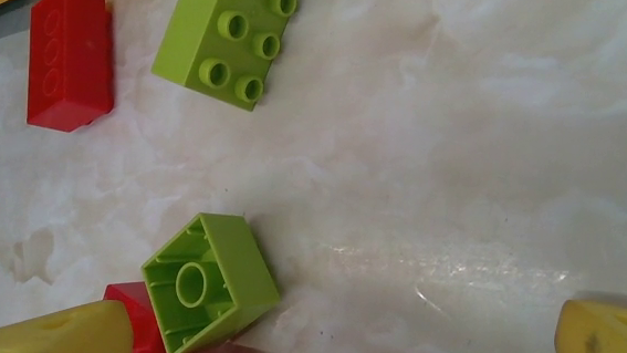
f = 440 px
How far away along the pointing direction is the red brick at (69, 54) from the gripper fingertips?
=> 0.124 metres
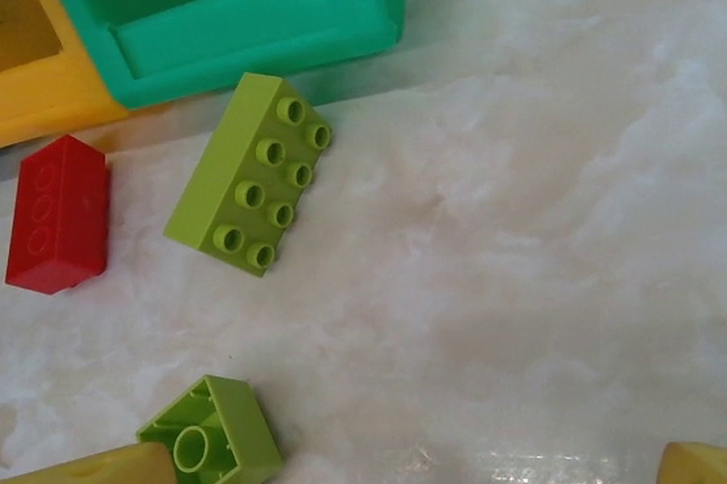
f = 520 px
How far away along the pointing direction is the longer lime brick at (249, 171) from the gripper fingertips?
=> 0.100 metres
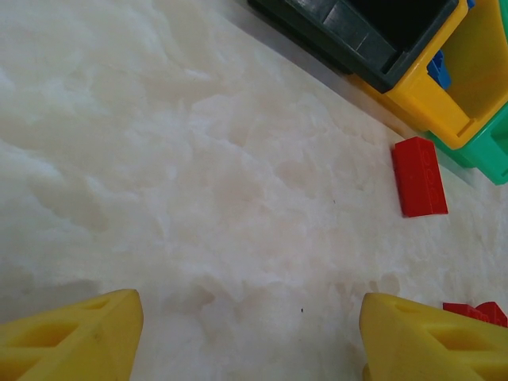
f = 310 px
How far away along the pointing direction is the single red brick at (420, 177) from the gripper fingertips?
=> 0.159 metres
